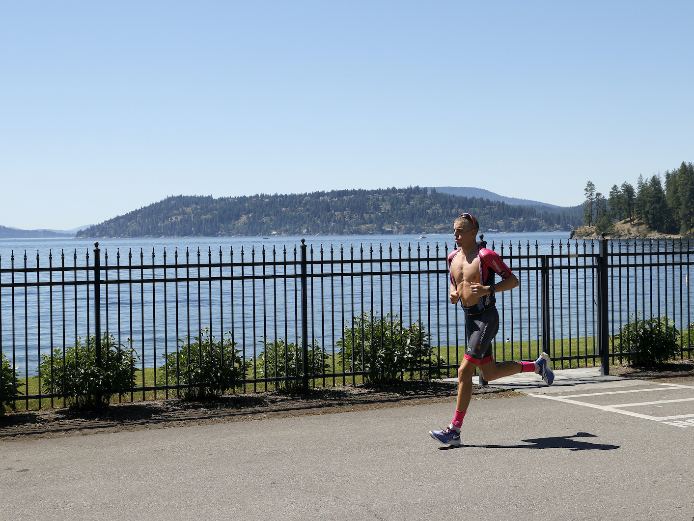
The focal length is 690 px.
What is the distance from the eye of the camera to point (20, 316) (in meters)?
43.0

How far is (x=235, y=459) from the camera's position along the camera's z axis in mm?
5942

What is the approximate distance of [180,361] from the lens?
8562 millimetres

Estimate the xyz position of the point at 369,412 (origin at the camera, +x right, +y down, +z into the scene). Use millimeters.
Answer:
(255, 1749, 7917)

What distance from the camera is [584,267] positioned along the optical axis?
10332mm

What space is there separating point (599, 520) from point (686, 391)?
528cm

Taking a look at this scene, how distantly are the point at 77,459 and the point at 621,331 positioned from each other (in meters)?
8.35

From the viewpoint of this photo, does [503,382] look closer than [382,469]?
No

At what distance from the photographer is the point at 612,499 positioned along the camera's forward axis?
15.6 feet

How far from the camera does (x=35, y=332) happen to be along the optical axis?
3643 cm

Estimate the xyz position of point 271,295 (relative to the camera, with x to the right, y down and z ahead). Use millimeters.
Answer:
(-5590, 2600, 50625)

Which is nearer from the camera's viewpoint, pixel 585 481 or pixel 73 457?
pixel 585 481

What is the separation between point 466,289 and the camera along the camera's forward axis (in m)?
6.45

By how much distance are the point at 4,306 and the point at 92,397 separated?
44.3 metres

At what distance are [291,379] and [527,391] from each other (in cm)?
308

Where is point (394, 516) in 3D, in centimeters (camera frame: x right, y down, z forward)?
(31, 167, 449)

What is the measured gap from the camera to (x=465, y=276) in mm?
6478

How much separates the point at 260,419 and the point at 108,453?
1851mm

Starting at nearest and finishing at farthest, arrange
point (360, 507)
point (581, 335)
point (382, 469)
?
1. point (360, 507)
2. point (382, 469)
3. point (581, 335)

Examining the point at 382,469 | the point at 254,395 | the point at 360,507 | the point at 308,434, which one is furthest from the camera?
the point at 254,395

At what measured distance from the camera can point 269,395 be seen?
884 centimetres

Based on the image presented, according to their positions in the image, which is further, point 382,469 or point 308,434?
point 308,434

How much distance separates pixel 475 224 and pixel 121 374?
4473 millimetres
